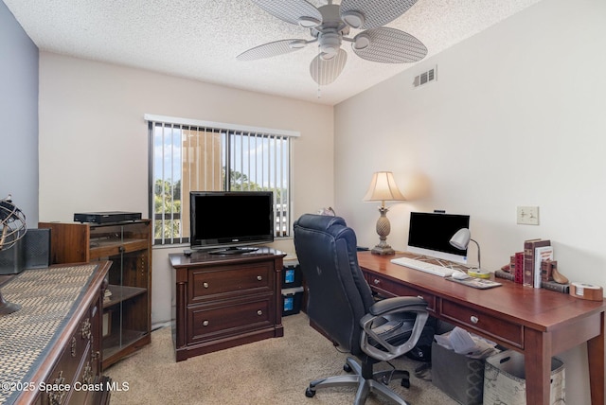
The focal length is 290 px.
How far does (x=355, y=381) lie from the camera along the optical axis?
1.85 meters

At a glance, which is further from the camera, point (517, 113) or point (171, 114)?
point (171, 114)

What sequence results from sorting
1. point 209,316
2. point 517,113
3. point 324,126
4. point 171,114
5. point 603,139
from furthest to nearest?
point 324,126
point 171,114
point 209,316
point 517,113
point 603,139

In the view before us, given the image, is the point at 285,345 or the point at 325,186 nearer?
the point at 285,345

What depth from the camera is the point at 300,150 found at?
3623 mm

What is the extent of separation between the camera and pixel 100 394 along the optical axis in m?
1.65

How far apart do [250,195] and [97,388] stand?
1.81m

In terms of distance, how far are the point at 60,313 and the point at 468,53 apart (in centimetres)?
286

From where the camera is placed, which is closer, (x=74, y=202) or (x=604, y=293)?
(x=604, y=293)

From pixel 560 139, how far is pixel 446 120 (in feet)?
2.65

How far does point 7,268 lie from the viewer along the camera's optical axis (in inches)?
58.6

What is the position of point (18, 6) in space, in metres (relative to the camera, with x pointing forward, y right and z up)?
(1.85, -1.79, 1.24)

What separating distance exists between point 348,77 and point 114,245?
256cm

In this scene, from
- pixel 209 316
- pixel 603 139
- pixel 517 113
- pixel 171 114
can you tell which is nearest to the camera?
pixel 603 139

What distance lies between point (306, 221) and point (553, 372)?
153cm

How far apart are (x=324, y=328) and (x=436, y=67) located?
2259mm

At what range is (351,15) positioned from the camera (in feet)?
4.54

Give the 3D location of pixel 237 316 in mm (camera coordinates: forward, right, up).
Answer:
(2561, -575, -997)

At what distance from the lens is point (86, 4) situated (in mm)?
1838

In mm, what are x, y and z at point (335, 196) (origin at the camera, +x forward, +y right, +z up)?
(3811, 425, 80)

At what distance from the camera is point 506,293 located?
5.23 feet

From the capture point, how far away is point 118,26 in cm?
206

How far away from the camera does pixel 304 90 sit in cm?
328
